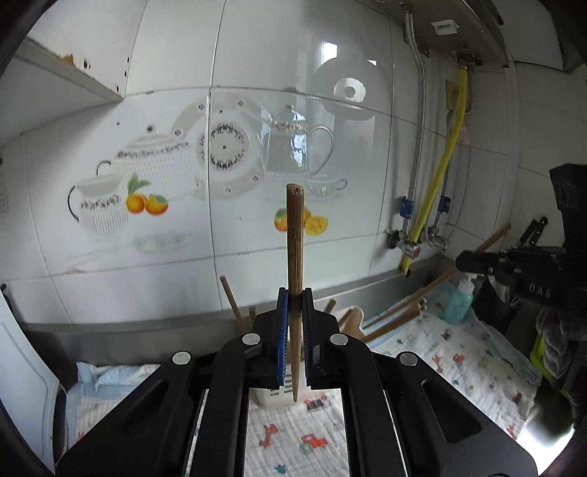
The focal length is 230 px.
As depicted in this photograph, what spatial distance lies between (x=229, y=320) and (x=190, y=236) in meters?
0.158

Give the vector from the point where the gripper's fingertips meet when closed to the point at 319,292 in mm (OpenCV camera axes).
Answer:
(47, 76, 316)

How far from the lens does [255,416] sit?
281 millimetres

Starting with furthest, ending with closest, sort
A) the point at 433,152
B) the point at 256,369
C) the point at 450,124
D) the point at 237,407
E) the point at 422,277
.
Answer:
1. the point at 422,277
2. the point at 433,152
3. the point at 450,124
4. the point at 256,369
5. the point at 237,407

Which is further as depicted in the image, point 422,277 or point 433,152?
point 422,277

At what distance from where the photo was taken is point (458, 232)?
1.835ft

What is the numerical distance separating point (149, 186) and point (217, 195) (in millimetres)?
100

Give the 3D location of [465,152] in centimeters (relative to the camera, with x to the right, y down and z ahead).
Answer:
(49.3, -24.8, 49.0)

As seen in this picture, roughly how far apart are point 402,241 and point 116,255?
53.8 centimetres

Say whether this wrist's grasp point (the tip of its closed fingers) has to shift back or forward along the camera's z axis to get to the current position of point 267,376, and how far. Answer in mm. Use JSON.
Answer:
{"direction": "back", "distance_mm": 67}

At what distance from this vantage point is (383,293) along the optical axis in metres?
0.514

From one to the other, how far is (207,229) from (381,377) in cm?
30.3

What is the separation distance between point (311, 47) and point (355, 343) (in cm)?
38.6

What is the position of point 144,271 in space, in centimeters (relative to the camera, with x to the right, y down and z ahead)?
(-23.3, 5.3, 28.9)

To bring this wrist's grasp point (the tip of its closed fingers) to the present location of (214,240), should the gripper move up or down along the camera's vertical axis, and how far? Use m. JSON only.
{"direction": "up", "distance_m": 0.029}

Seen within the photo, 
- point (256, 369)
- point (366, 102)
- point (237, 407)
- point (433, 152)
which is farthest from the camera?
point (433, 152)

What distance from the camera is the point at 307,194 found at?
36.0 centimetres

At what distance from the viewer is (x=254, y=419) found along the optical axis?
27.6cm

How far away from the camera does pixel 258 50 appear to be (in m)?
0.238

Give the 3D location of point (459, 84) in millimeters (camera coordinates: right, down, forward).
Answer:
(350, -327, 301)

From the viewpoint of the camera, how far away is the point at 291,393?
0.968 ft

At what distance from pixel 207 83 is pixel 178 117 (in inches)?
2.37

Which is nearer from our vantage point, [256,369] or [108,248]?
[256,369]

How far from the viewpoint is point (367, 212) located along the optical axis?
0.429 metres

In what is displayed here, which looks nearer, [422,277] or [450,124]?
[450,124]

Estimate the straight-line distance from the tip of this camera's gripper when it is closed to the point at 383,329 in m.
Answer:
0.216

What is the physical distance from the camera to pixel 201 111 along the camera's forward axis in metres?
0.246
